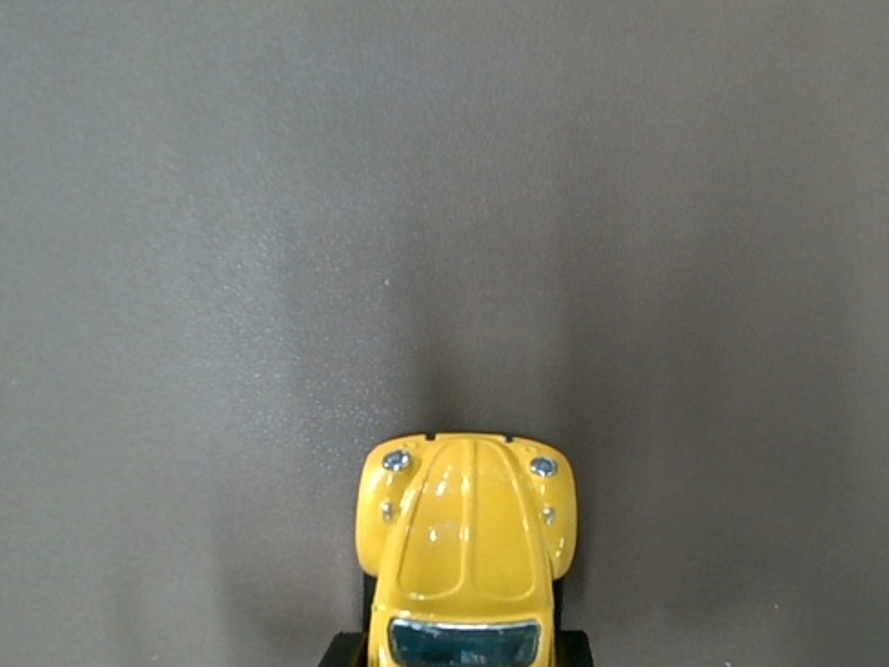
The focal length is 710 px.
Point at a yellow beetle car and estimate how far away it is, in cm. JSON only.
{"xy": [467, 518], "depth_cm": 13.9}
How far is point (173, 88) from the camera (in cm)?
15.1
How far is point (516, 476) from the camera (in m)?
0.145
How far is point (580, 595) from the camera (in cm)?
16.9
